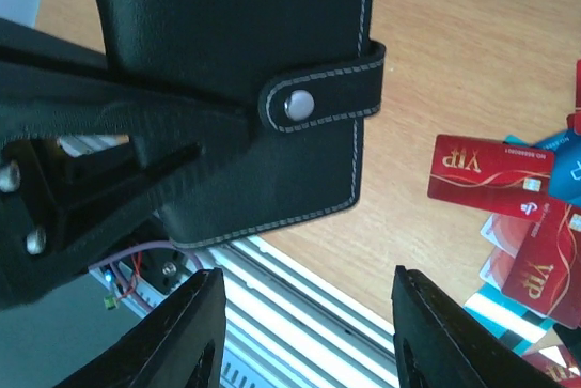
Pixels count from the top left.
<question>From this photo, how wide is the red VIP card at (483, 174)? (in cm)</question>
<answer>It measures about 5.2 cm.</answer>
